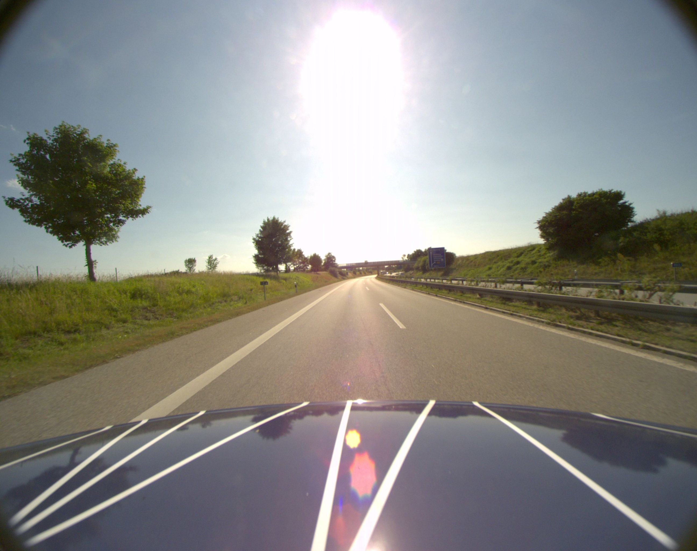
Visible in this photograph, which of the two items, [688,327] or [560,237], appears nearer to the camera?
[688,327]

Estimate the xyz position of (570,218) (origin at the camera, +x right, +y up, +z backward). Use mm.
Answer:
(25865, 6969, -28697)

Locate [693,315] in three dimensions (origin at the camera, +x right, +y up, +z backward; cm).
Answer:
(716, -78, -510)

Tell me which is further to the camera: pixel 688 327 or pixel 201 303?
pixel 201 303

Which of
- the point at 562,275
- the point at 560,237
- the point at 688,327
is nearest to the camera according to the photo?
the point at 688,327

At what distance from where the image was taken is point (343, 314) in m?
10.2

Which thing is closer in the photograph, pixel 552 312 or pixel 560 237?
pixel 552 312

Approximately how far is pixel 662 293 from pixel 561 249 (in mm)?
30375

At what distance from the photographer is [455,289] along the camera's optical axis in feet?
47.0

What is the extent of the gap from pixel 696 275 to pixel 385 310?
22.0m

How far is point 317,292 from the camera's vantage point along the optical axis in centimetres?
2419

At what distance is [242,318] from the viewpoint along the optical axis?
1003 centimetres

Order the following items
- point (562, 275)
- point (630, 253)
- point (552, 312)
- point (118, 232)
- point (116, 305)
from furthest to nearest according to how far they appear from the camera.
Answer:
point (562, 275) → point (630, 253) → point (118, 232) → point (116, 305) → point (552, 312)

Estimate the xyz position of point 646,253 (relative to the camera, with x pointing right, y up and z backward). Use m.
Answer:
(25.29, 2.09, -20.86)

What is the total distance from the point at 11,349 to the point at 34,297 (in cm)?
339

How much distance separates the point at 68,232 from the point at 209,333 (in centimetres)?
1024

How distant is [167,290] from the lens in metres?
13.2

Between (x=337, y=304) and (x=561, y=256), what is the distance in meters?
31.4

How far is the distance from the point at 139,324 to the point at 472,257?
63205 millimetres

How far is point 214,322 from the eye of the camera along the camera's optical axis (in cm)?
901

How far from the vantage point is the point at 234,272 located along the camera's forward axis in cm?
2613

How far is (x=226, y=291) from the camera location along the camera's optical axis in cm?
1830

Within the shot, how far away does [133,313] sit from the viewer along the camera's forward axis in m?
10.5
